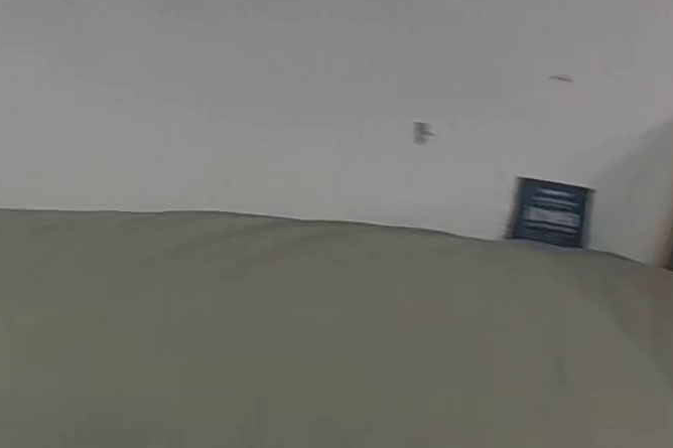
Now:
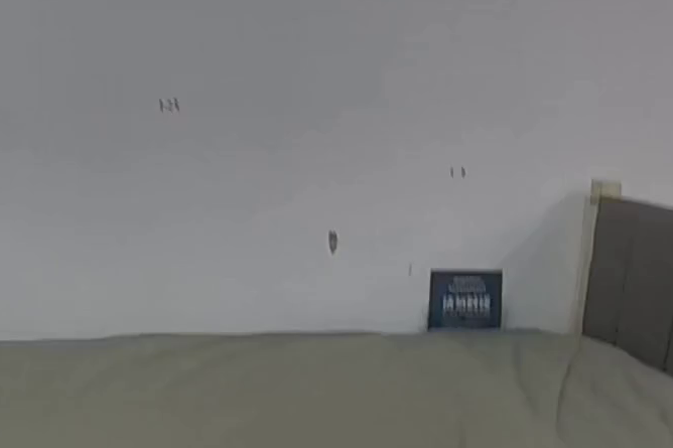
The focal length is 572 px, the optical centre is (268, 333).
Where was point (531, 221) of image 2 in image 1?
[628, 142]
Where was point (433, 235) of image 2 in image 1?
[527, 140]
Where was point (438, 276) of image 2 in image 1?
[526, 184]
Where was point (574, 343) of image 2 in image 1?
[662, 276]
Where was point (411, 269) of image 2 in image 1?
[499, 173]
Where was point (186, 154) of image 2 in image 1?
[270, 25]
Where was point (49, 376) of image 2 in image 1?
[106, 248]
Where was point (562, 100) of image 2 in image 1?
[672, 21]
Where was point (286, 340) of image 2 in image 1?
[363, 233]
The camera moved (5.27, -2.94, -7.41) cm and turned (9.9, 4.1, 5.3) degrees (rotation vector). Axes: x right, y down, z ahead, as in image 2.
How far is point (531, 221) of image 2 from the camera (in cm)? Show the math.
Match in image 1: (628, 142)
Lens distortion: too large to triangulate
Depth by eye ≈ 119.2 cm
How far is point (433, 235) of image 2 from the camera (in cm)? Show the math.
Match in image 1: (527, 140)
Lens distortion: too large to triangulate
Depth by eye ≈ 119.1 cm
